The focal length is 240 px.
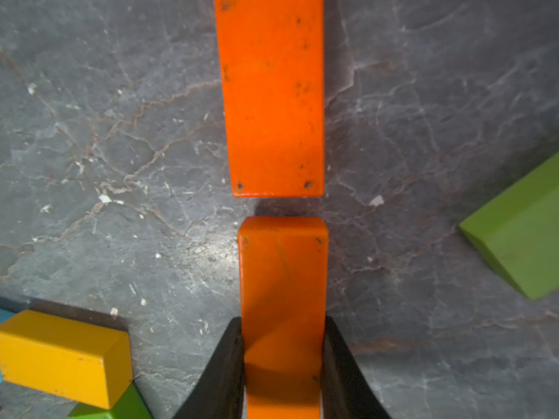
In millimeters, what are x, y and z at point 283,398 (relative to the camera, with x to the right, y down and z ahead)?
(2, 68, 92)

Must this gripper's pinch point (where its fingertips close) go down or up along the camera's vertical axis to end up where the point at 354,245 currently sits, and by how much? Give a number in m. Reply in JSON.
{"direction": "up", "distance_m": 0.036}

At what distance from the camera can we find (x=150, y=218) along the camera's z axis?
10.2cm

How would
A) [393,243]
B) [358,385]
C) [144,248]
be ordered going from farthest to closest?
[144,248] → [393,243] → [358,385]

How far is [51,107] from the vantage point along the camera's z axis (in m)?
0.097

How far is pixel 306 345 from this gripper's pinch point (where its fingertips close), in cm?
1.4

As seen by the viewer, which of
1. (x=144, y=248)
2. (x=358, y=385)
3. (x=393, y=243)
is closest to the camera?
(x=358, y=385)

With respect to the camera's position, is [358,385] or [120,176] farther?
[120,176]

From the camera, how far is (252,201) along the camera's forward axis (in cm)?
9.2

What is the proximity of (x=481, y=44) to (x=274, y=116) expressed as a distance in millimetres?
64

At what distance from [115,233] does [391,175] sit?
0.387 ft

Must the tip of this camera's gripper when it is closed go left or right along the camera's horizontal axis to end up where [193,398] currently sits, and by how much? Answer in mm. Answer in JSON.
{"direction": "left", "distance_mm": 24}

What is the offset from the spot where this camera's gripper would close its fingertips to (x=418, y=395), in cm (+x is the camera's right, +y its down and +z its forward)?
(5.6, 2.5, 0.3)

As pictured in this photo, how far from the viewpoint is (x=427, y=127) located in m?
0.074

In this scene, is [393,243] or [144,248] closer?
[393,243]

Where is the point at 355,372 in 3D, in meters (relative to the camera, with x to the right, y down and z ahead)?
(0.022, 0.043, 0.067)

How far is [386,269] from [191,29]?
10.6 centimetres

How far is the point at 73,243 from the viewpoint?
0.113m

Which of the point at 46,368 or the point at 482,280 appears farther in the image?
the point at 46,368

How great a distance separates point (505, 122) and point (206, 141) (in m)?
0.099

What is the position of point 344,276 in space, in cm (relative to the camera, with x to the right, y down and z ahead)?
(2.6, 2.4, 9.2)

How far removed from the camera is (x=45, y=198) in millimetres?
110

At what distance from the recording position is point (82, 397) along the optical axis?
0.380 feet

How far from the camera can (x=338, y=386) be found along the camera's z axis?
6.6 cm

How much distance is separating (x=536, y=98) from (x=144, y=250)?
0.150 meters

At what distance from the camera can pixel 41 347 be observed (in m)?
0.112

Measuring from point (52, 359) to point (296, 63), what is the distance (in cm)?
15.8
